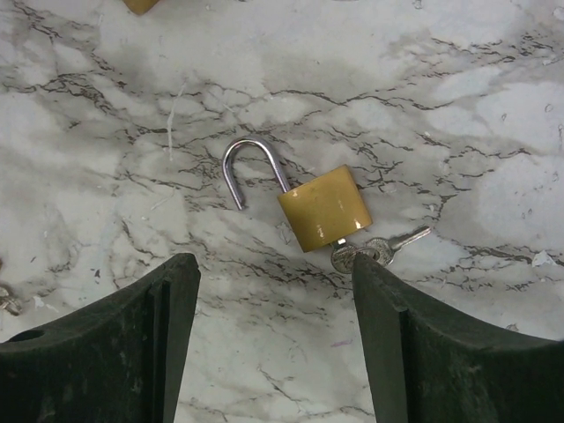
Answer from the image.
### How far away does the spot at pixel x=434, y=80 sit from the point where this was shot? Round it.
Close to 18 centimeters.

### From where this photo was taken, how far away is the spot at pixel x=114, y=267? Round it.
About 22 centimeters.

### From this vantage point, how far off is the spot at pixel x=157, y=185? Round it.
That's 21 centimeters.

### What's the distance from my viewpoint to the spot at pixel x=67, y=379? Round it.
About 6 centimeters.

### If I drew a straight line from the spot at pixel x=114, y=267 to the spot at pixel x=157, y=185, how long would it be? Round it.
Around 6 centimeters, point to point.

